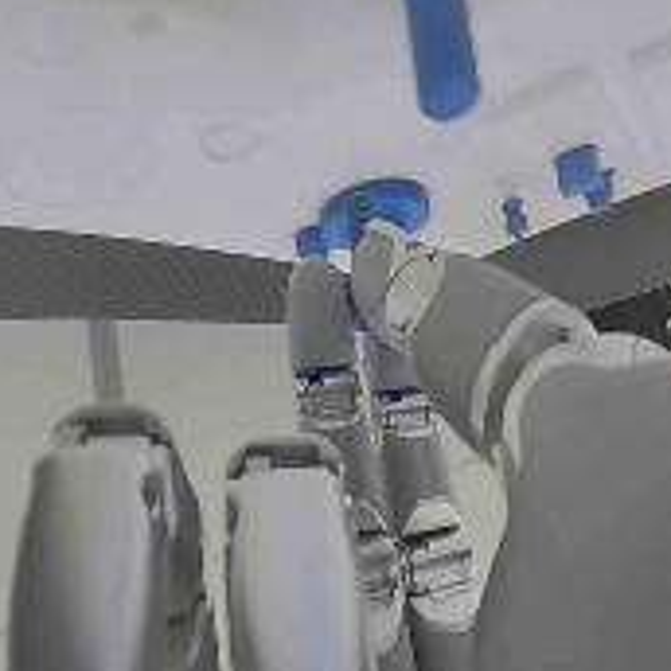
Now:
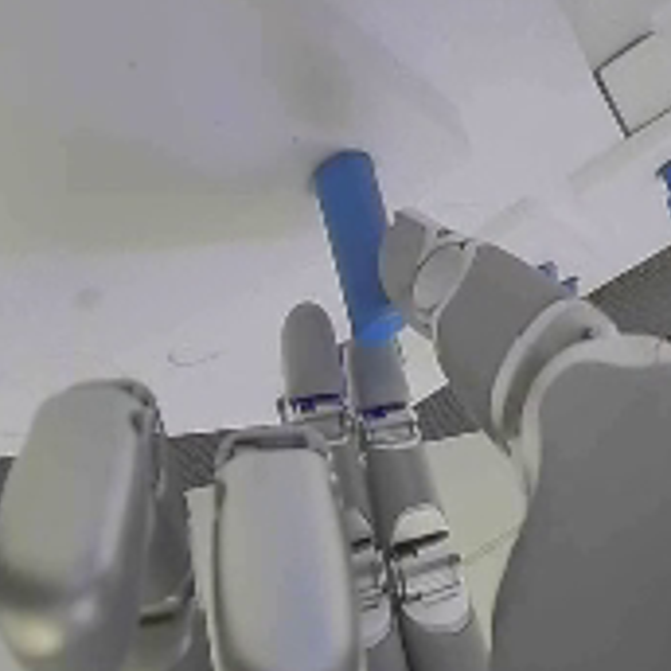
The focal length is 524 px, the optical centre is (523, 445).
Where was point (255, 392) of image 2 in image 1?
[280, 208]
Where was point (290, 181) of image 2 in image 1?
out of view
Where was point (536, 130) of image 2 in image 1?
out of view
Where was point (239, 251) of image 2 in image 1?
[303, 25]
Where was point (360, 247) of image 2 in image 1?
[440, 34]
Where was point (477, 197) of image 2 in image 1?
[543, 39]
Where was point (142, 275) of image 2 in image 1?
[201, 22]
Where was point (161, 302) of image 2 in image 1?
[212, 63]
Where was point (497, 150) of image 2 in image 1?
out of view
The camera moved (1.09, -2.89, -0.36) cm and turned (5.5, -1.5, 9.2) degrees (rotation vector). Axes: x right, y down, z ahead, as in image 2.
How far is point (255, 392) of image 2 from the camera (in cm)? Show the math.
Match in image 1: (280, 208)
Lens distortion: too large to triangulate
Depth by eye ≈ 24.1 cm
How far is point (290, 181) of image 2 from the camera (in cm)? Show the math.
Match in image 1: out of view, so can't triangulate
Depth by eye ≈ 13.0 cm
